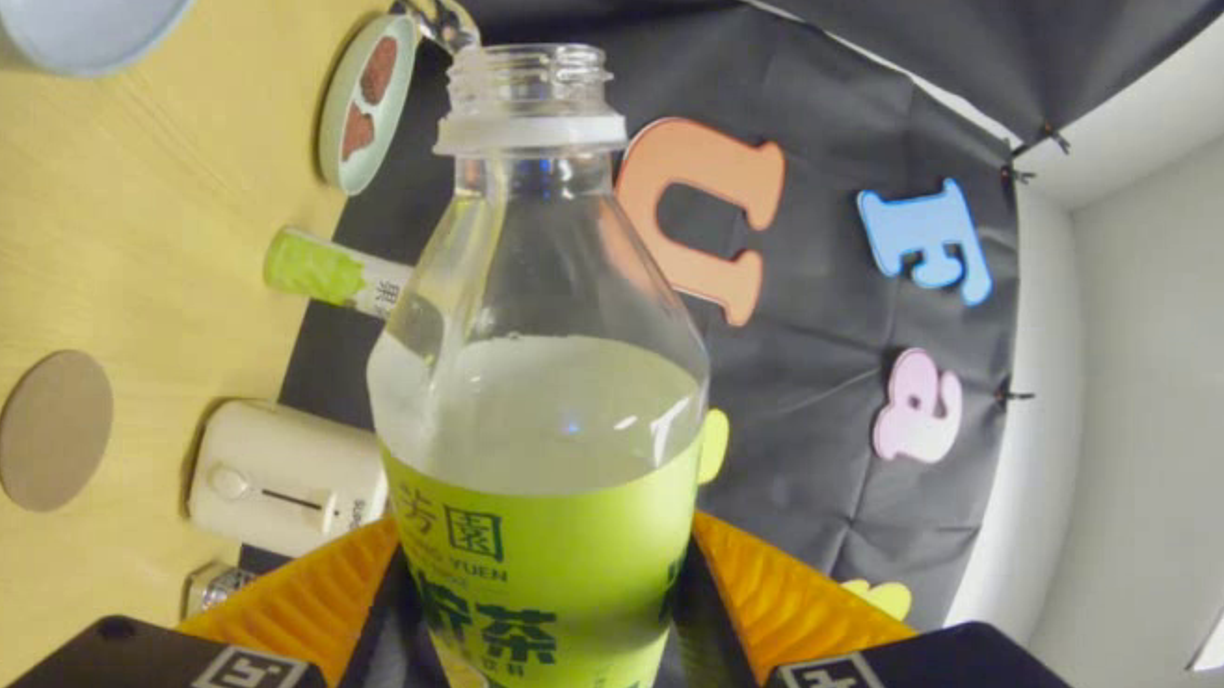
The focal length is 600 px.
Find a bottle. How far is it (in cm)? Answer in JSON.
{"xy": [534, 369], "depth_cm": 9.4}
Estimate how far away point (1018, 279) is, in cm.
116.4
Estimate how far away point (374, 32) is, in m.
0.598
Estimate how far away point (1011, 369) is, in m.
1.132
